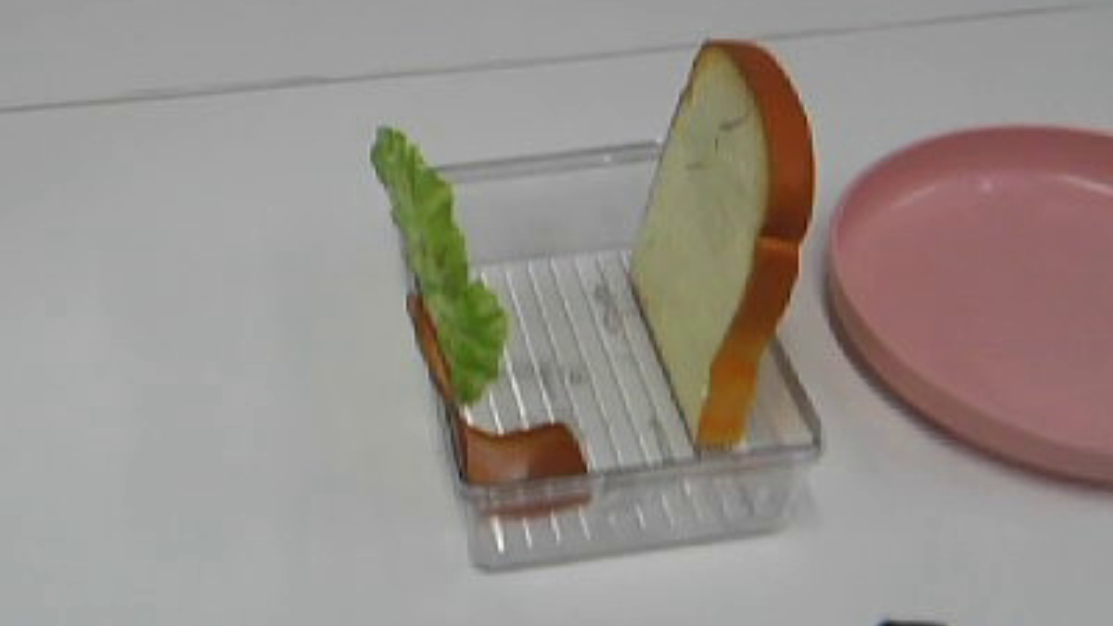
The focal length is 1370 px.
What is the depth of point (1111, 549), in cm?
51.0
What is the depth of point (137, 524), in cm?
52.3
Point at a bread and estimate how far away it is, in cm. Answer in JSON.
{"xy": [733, 193], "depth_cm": 50.3}
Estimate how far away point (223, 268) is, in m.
0.633
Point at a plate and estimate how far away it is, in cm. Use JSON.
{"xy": [1086, 301], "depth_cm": 60.2}
